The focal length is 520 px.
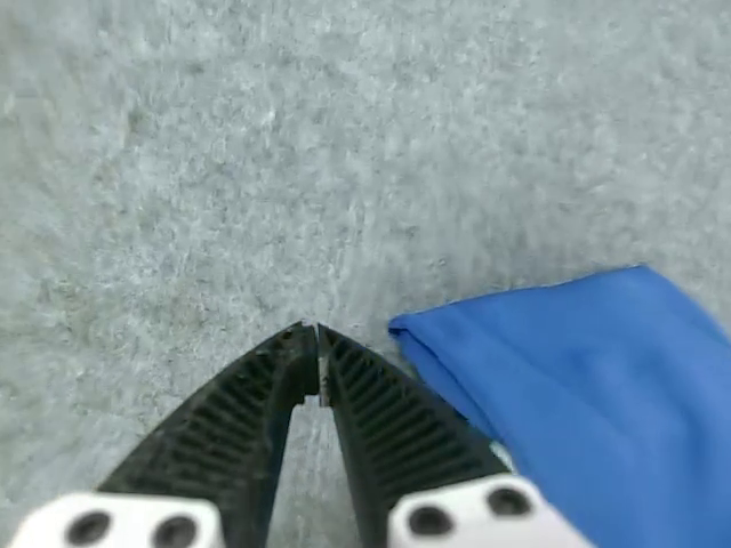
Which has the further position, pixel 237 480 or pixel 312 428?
pixel 312 428

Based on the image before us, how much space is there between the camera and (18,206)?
0.678 feet

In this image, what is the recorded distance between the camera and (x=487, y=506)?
0.076 meters

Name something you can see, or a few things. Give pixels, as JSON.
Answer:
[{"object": "blue shirt", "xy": [583, 378]}]

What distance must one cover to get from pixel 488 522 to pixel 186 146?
19.5cm

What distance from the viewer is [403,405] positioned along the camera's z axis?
4.01 inches

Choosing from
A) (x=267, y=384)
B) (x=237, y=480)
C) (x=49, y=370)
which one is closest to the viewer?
(x=237, y=480)

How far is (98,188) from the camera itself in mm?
213

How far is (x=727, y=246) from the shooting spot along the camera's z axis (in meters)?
0.276

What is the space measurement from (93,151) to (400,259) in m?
0.137

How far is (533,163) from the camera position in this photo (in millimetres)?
256

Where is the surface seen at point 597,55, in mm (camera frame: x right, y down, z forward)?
(125, -110, 272)

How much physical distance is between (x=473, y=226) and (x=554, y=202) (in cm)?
4.6

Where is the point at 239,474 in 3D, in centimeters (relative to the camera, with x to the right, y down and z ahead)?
(-1.9, 3.4, 8.4)

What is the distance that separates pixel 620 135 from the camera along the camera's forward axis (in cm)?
27.1

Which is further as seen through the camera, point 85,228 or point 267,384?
point 85,228

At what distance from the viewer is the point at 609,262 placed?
0.260m

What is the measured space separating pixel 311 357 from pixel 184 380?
111mm
